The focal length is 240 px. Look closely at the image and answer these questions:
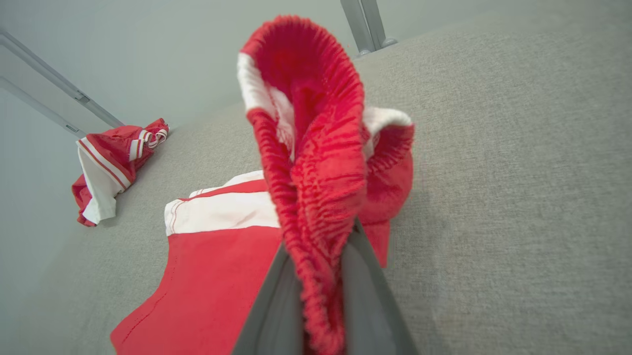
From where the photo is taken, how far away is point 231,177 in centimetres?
26.9

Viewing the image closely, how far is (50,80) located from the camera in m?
0.69

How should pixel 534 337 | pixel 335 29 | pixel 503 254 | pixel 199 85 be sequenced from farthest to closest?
pixel 199 85
pixel 335 29
pixel 503 254
pixel 534 337

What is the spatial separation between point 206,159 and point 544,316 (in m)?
0.34

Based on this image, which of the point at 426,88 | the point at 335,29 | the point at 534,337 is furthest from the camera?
the point at 335,29

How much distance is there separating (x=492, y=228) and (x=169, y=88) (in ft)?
2.73

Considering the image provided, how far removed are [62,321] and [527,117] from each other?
506mm

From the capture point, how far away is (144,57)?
63.4 centimetres

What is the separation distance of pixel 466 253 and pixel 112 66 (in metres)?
0.91

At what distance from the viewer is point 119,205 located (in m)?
0.36

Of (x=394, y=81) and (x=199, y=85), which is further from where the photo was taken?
(x=199, y=85)

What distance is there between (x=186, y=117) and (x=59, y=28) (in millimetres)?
369

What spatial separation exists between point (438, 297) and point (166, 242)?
10.03 inches

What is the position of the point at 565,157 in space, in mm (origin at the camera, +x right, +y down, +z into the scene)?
(144, -10, 134)

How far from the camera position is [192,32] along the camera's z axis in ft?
1.86

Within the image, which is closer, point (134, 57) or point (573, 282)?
point (573, 282)

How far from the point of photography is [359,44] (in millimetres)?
552

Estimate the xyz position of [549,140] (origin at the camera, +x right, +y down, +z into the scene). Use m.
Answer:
(0.143, -0.021, 0.144)

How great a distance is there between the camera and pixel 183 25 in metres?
0.56

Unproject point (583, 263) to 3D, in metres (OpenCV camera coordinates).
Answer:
(0.124, 0.041, 0.106)

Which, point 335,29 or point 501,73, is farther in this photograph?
point 335,29

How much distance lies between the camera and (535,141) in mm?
146

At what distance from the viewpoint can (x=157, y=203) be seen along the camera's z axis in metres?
0.31
